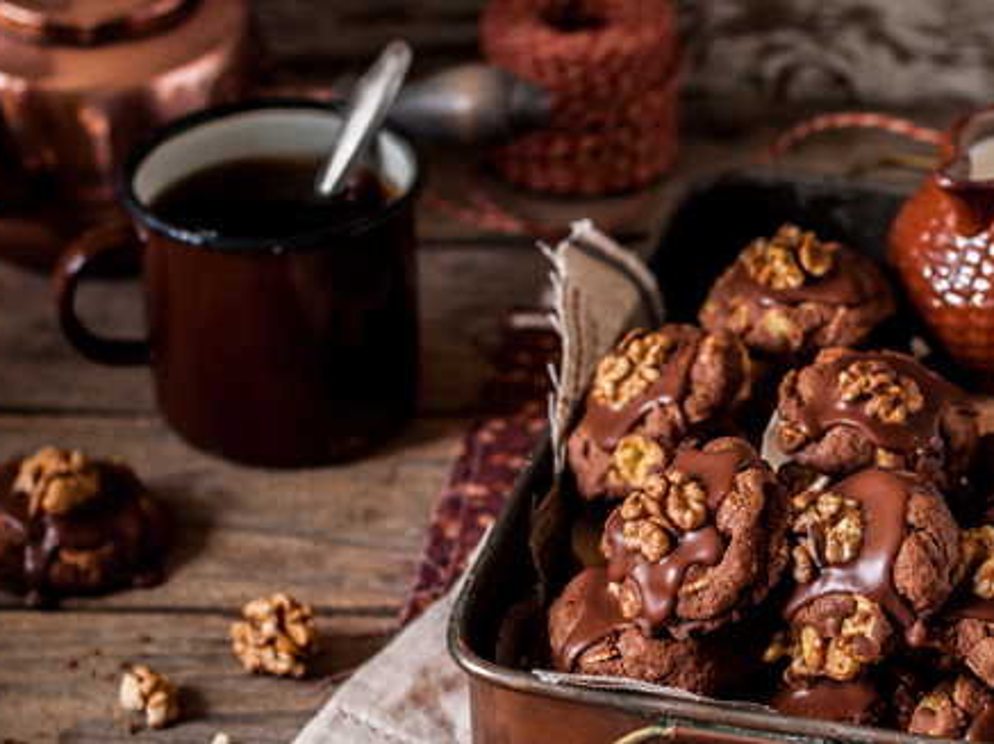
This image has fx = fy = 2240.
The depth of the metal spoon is 72.2 cm.
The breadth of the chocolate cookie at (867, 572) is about 5.5 cm.
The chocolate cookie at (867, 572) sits 54.6 cm from the camera.
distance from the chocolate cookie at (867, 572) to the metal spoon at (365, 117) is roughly 27.2 cm
